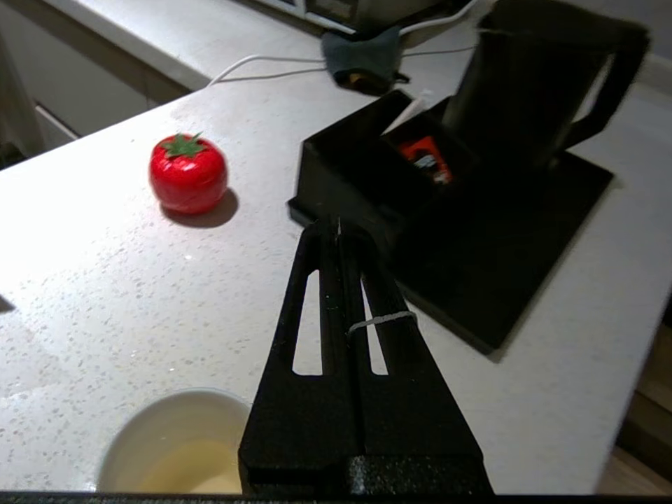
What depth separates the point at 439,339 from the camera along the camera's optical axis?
408 millimetres

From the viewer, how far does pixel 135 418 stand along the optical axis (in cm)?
22.3

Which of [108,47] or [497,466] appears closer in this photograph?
[497,466]

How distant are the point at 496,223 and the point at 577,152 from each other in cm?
23.5

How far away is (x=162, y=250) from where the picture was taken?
0.418m

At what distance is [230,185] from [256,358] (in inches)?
8.36

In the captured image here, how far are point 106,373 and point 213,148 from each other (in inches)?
8.93

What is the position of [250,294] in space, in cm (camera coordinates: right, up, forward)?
(-7.7, -3.8, 40.4)

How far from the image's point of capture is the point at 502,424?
14.41 inches

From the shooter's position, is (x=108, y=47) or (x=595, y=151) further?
(x=108, y=47)

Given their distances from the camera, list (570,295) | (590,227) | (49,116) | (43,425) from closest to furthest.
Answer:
(43,425) → (570,295) → (590,227) → (49,116)

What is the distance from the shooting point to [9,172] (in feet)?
1.476

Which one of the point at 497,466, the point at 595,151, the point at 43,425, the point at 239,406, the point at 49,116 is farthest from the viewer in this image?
the point at 49,116

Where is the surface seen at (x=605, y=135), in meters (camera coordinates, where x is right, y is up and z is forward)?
(0.390, 0.169, 0.696)

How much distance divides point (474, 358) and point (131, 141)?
43.6cm

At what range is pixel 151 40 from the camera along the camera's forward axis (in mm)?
690

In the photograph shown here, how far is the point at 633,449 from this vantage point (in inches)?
49.96

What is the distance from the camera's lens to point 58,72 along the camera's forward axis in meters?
1.005

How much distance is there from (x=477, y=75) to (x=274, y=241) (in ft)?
0.856

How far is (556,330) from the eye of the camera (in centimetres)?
43.6

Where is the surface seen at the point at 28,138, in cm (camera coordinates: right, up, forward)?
(-102.3, 37.7, 142.9)

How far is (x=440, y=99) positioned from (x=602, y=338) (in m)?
0.413

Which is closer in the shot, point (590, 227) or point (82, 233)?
point (82, 233)
